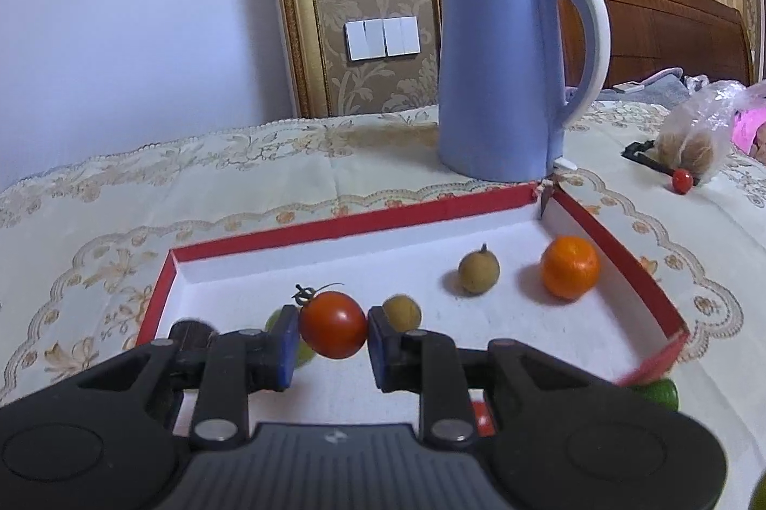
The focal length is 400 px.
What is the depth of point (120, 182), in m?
0.54
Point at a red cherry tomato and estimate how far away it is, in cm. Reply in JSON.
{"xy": [333, 326], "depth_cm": 13.5}
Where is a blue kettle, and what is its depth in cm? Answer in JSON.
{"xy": [503, 70], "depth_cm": 35.0}
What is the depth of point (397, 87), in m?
0.92
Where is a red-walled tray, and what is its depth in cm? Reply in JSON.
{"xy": [347, 221], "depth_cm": 30.9}
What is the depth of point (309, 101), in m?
0.88
